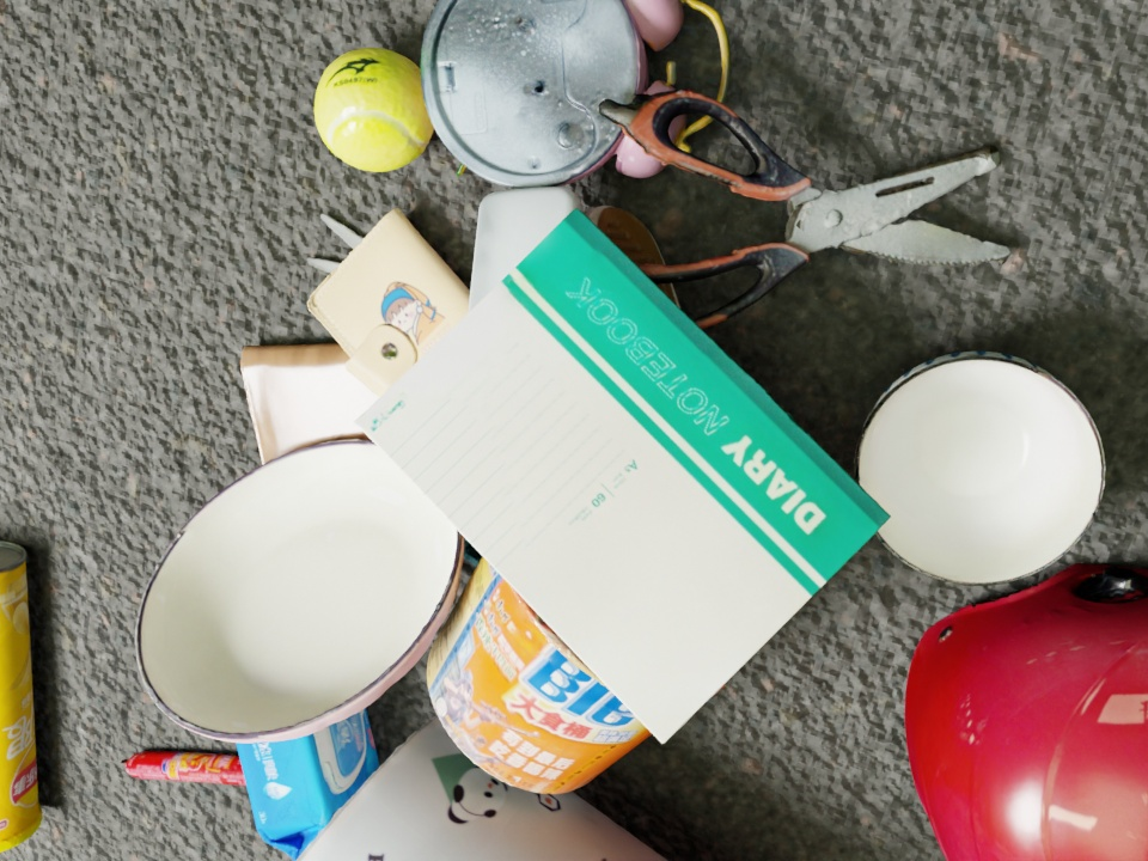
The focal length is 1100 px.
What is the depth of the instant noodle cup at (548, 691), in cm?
60.5
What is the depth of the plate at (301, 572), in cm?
61.6
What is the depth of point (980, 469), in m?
0.527
